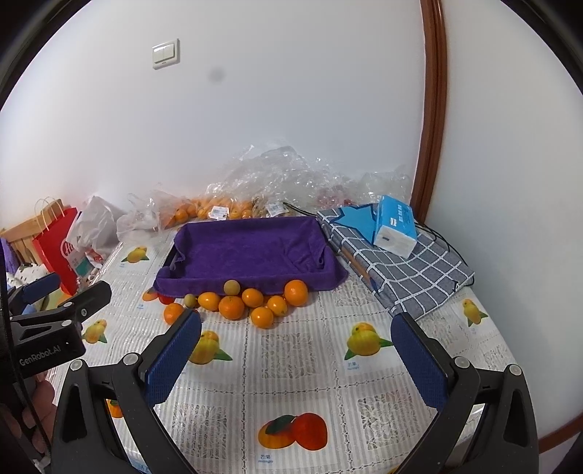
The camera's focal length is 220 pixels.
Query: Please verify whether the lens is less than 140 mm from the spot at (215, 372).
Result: nope
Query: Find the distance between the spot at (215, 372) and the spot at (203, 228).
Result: It's about 358 mm.
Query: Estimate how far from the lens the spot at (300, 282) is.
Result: About 367 mm from the camera.
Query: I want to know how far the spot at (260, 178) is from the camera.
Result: Roughly 621 mm from the viewpoint.
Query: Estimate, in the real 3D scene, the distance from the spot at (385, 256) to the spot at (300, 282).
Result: About 197 mm.
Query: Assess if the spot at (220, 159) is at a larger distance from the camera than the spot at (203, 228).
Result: yep
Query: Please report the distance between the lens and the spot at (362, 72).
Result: Looks like 486 mm.
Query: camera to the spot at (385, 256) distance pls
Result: I'd say 438 mm.
